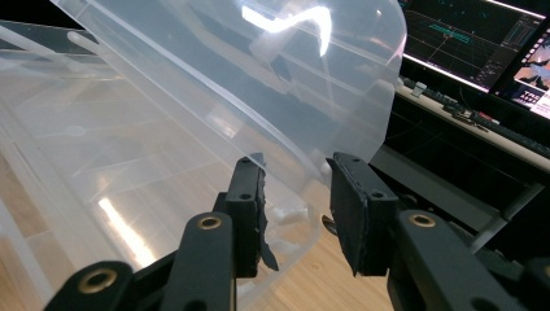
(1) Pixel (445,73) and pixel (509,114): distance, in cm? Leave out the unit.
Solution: 34.5
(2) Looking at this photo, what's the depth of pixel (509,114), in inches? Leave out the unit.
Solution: 52.3
